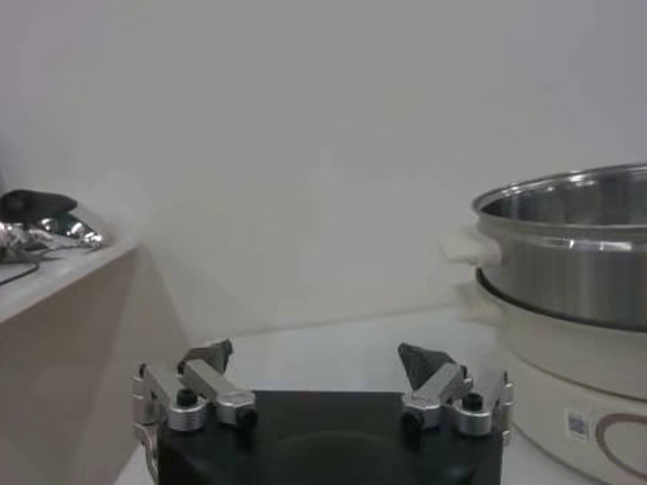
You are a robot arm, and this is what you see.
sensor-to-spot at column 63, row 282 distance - 50.7 cm.
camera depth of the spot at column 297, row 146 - 66.7 cm.
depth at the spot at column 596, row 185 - 48.7 cm.
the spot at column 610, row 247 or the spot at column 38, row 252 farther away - The spot at column 38, row 252.
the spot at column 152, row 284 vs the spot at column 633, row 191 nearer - The spot at column 633, row 191.
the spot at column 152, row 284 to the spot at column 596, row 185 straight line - 65.2 cm.
